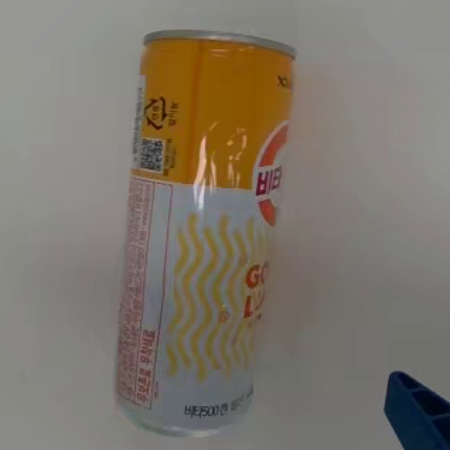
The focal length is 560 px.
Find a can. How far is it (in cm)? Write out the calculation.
Pixel: (208, 235)
Endpoints: (180, 434), (221, 33)
Apparent size = √((221 - 180)² + (434 - 33)²) = 403 px
Physical size ≈ 12.9 cm
Depth = focal length × physical size / apparent size = 560 × 12.9 / 403 = 17.9 cm
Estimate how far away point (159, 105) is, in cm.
17.5
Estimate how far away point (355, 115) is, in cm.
19.4
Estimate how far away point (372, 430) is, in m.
0.20
